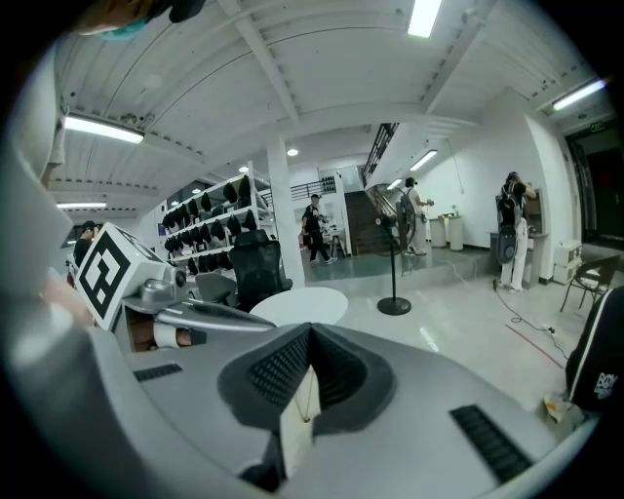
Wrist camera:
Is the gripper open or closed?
The gripper looks closed or nearly closed, with its dark ridged jaws meeting at the tip.
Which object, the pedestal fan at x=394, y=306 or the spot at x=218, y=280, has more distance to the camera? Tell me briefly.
Looks like the pedestal fan at x=394, y=306.
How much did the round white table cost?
The photo can't show what the table cost, so I can't tell.
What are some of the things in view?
People, chairs, a standing fan, a round white table, shelves, stairs and ceiling lights
